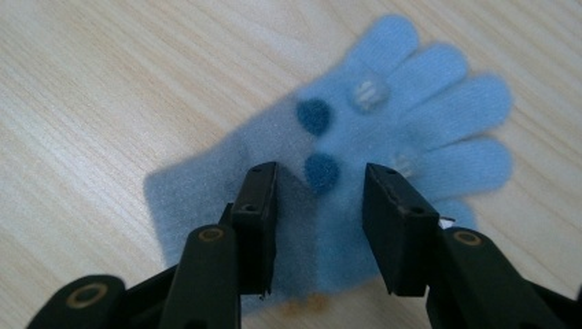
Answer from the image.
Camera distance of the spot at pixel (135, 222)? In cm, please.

It's roughly 11.2cm from the lens.

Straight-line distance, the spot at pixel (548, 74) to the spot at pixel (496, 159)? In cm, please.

Just about 4.2cm.

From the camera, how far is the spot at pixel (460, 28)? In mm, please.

Close to 118mm.

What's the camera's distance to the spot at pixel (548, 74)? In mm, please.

117mm or so.

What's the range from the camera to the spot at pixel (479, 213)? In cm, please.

Its depth is about 11.3cm.

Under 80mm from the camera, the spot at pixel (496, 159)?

no

